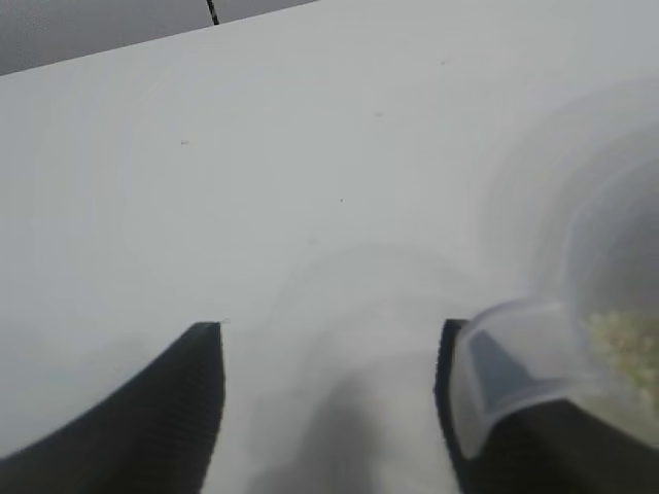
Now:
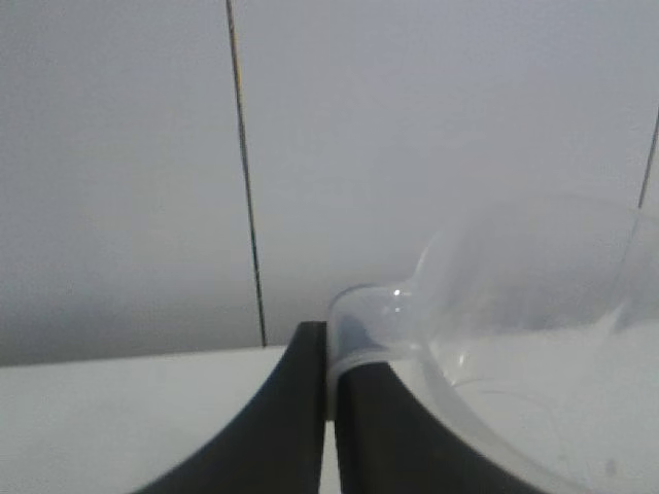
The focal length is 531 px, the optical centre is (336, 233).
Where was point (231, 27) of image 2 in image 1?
out of view
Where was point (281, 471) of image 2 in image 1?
on the gripper
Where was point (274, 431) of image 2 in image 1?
on the gripper
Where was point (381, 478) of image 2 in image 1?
on the gripper
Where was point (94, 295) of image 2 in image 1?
out of view
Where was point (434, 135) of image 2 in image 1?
out of view
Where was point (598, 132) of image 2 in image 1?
out of view
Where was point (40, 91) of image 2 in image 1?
out of view
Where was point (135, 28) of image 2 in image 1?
out of view
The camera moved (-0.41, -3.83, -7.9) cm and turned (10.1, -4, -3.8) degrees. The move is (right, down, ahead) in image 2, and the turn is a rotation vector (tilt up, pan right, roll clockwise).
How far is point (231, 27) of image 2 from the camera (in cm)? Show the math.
Same point in image 1: out of view, so can't triangulate
Depth ≈ 39.5 cm
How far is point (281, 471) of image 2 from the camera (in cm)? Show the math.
Same point in image 1: it moves with the camera, so can't triangulate
Depth ≈ 6.5 cm
